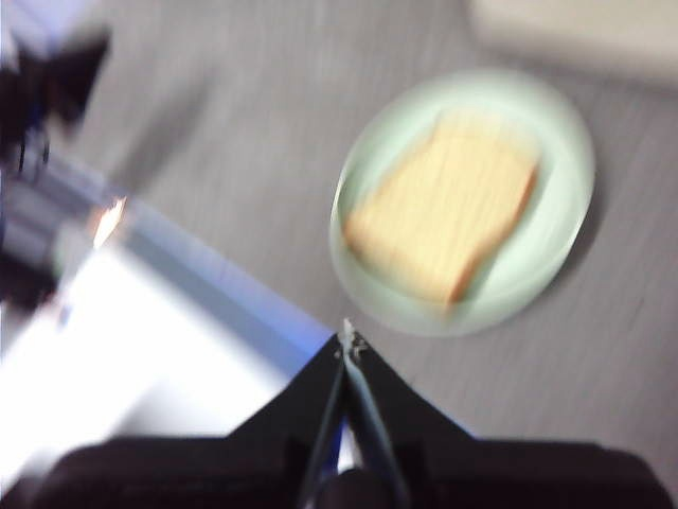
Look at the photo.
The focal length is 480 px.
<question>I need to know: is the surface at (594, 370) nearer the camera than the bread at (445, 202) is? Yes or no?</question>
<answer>Yes.</answer>
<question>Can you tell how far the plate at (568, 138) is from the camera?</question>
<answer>14.8 in.</answer>
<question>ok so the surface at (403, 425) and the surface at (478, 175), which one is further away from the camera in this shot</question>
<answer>The surface at (478, 175).</answer>
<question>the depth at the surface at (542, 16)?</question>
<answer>14.8 in.</answer>
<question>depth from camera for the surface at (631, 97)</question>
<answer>14.6 in.</answer>
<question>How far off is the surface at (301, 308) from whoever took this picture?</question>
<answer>16.3 in.</answer>
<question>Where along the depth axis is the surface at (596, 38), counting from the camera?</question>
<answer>14.3 in.</answer>
